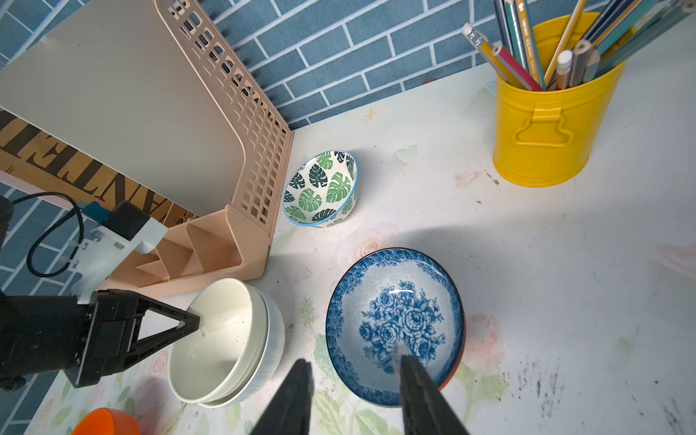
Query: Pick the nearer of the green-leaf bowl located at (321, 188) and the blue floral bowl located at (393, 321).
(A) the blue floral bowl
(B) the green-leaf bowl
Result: A
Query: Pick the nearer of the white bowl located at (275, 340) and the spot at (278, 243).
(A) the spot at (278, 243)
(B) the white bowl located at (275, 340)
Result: B
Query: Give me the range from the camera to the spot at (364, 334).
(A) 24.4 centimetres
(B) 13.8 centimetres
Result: A
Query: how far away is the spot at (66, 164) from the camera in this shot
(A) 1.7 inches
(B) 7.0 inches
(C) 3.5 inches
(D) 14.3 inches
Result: D
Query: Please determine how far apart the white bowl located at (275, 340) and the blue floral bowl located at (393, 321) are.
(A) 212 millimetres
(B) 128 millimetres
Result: B
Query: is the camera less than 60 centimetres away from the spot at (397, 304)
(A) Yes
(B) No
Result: A
